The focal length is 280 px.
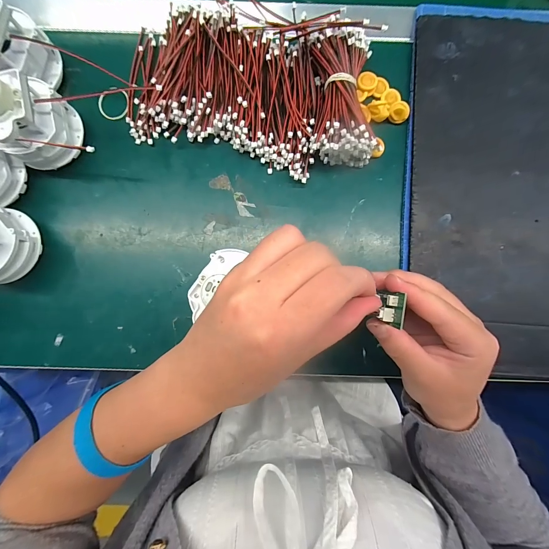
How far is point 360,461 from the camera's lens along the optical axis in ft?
1.025

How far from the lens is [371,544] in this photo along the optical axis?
0.588 feet

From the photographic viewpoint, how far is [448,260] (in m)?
0.271

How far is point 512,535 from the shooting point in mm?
244

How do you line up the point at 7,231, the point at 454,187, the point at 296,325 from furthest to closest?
the point at 454,187 → the point at 7,231 → the point at 296,325

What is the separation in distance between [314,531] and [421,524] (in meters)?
0.080

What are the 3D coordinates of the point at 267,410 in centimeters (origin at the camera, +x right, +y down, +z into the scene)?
(-0.8, 16.8, 34.7)

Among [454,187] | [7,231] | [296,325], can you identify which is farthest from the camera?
[454,187]

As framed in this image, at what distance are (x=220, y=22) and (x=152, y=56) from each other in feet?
0.256

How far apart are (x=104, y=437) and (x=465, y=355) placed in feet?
0.786

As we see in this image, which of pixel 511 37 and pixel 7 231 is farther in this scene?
pixel 511 37

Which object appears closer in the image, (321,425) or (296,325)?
(296,325)

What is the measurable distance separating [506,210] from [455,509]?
270 mm

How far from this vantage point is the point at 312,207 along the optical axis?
11.22 inches

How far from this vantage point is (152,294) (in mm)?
278

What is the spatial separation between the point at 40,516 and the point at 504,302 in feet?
1.374

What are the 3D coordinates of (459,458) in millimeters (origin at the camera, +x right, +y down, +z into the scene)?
(153, 152, 230)

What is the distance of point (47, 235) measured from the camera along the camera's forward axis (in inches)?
11.01

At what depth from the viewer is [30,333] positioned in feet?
0.901

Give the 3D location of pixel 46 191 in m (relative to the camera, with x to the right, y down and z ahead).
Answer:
(-0.231, -0.084, 0.282)

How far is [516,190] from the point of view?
27.3cm

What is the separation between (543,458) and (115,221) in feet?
2.676

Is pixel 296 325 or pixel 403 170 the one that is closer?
pixel 296 325
